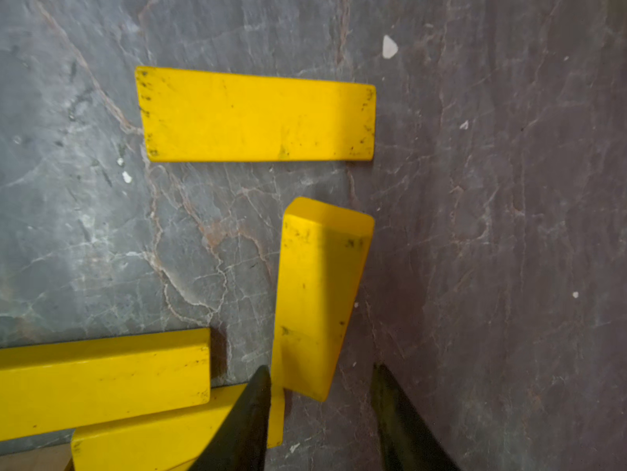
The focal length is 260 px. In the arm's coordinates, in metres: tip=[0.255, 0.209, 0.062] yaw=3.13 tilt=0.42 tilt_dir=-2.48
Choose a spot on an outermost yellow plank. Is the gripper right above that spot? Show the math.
Outermost yellow plank: pixel (213, 116)
Going straight down, the gripper lands at: (311, 363)
Offset right in the image: about -0.031 m
Offset up in the image: about 0.087 m
Image right, in the arm's axes = (cos(yaw), sin(yaw)) = (cos(3.13), sin(3.13)) = (-1.000, 0.012)
Image up, in the arm's axes = (-sin(yaw), cos(yaw)) = (-0.012, -1.000)
Move = offset right * image right + offset up * image up = -0.031 * (-1.000, 0.012) + 0.087 * (-0.012, -1.000) = (0.030, -0.087) m
Goal = tip + move = (0.255, 0.209) + (0.030, -0.087) = (0.285, 0.122) m
Distance to move = sqrt(0.030^2 + (-0.087)^2) = 0.092 m
Lined up (within 0.02 m)? 0.092 >= 0.02, so no
